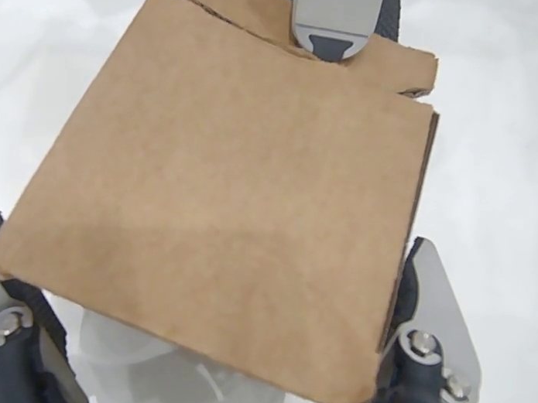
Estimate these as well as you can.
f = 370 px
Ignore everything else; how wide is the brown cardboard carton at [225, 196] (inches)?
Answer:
3.5
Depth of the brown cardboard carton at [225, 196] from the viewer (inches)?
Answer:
3.5
